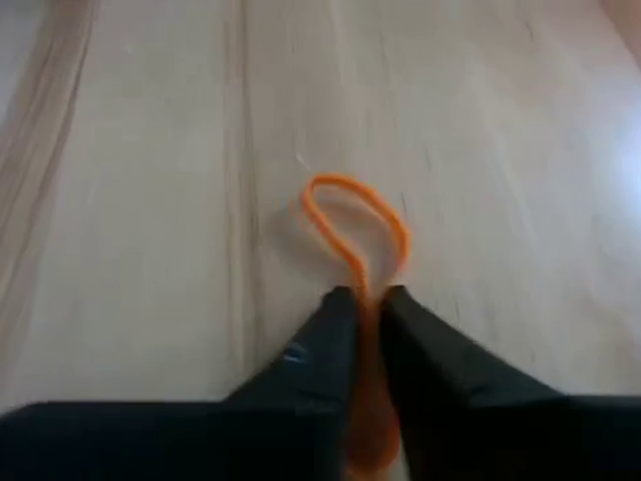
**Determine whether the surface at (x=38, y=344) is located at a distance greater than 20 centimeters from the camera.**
nope

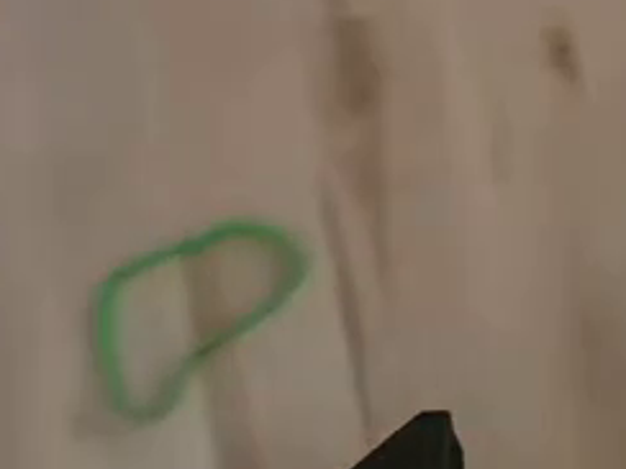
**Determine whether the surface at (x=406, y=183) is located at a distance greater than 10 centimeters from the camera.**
yep

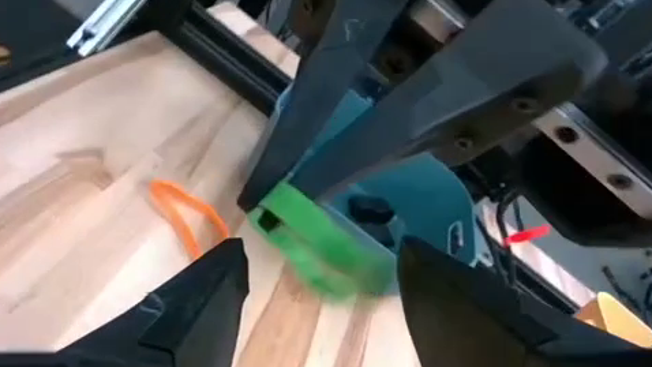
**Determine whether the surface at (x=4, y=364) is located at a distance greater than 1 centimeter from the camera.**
yep

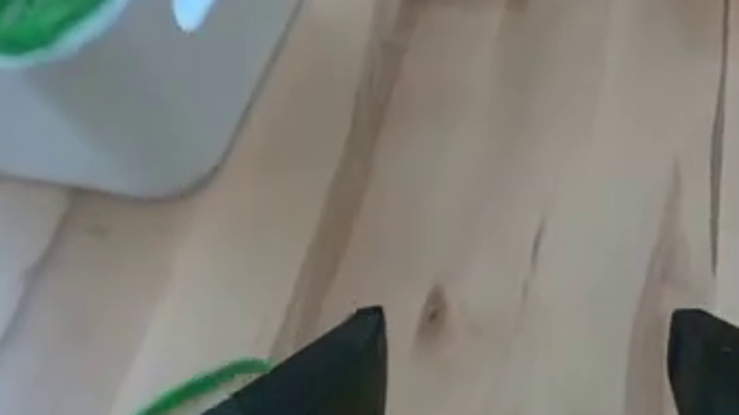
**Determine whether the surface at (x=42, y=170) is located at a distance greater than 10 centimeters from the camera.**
yep

